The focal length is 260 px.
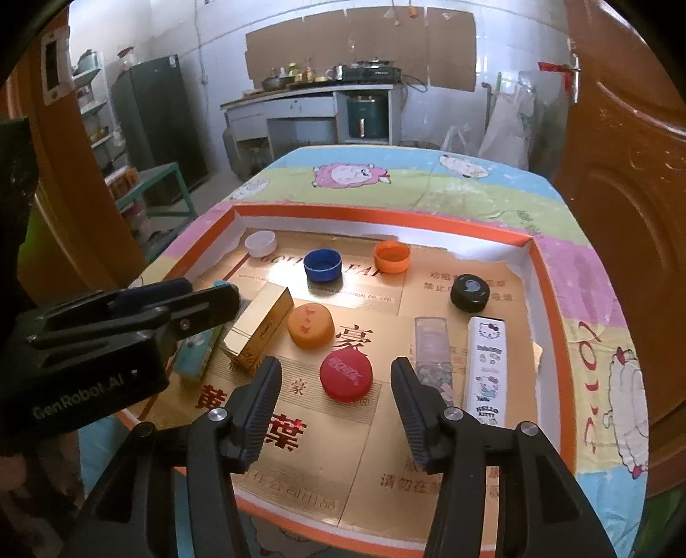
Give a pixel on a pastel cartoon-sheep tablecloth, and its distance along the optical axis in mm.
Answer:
(429, 189), 315 mm

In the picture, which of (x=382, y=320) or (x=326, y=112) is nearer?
(x=382, y=320)

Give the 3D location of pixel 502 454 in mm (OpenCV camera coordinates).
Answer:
(52, 51, 61)

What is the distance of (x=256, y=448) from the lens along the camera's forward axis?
75 mm

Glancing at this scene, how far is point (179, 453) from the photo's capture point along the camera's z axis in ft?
0.198

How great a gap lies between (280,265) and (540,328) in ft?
0.710

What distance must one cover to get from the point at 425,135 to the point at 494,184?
5.293 feet

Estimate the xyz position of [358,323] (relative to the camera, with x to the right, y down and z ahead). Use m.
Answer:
(0.013, 0.020, 0.176)

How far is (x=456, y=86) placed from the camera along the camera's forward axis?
126.6cm

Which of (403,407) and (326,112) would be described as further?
(326,112)

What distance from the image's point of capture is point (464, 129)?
3.416ft

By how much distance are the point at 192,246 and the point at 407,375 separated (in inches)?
8.42

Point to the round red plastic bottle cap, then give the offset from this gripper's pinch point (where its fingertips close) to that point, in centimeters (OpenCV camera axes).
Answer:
(345,377), offset (0.3, 0.8, 0.9)

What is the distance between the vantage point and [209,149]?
225.7 cm

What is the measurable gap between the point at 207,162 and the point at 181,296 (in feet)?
9.753

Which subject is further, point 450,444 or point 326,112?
point 326,112

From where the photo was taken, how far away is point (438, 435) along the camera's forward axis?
0.233ft

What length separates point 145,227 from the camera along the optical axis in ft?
5.032

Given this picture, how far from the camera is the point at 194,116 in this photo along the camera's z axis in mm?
1933
